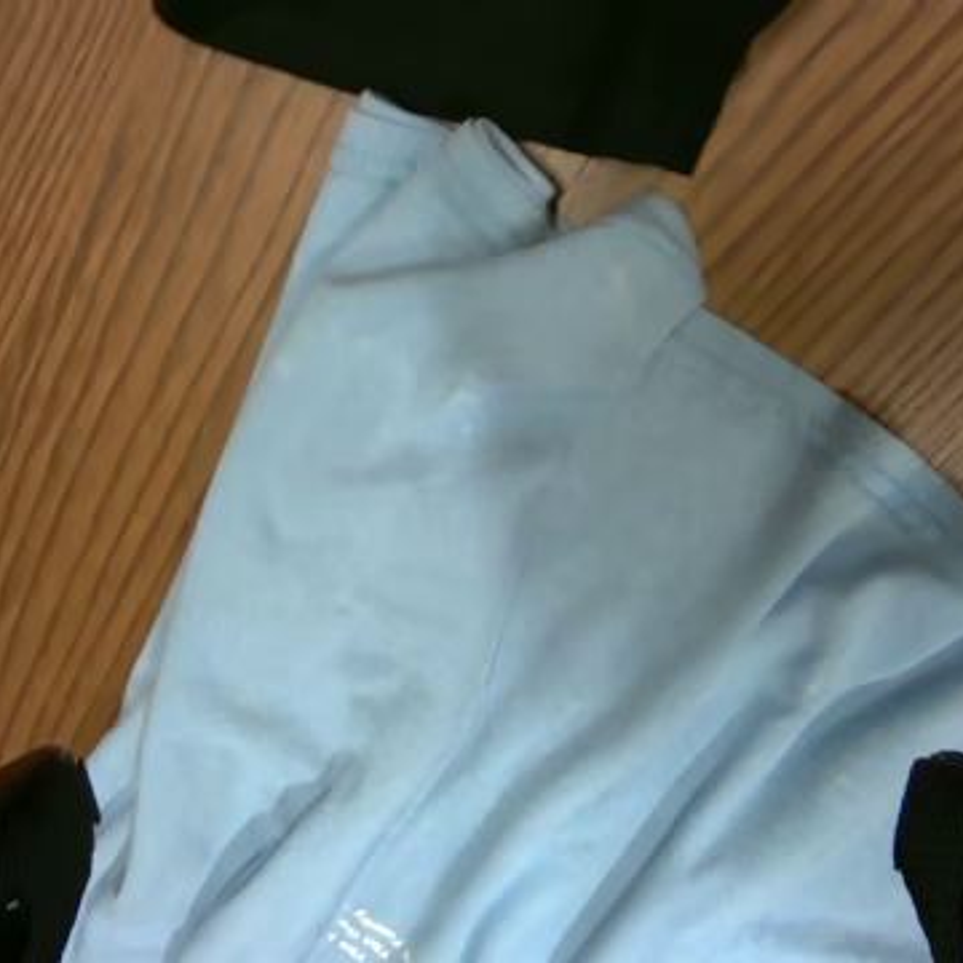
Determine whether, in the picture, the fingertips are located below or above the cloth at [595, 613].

The fingertips appear below the cloth at [595, 613] in the picture.

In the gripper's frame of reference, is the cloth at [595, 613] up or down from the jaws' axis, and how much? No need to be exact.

Move the gripper 8 centimeters down.

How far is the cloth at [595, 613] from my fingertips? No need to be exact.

It measures 17 centimeters.

